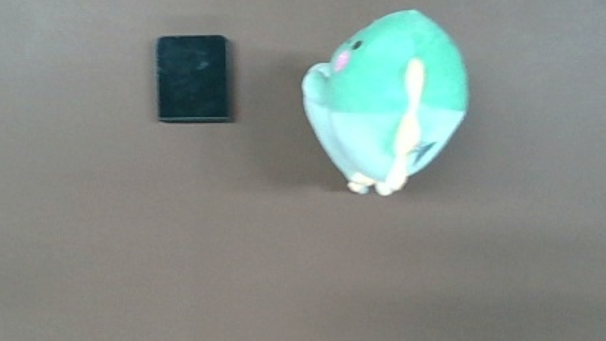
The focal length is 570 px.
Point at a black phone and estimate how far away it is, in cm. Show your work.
Pixel: (193, 69)
Edge pixels: (194, 35), (194, 122)
Span in pixels = 122 - 35 = 87 px
True span ~ 8.6 cm
Depth = focal length * true span / span in pixels = 570 * 8.6 / 87 = 56.3 cm
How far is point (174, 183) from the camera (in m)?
0.595
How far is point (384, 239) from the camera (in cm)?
59.7
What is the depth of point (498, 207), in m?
0.589
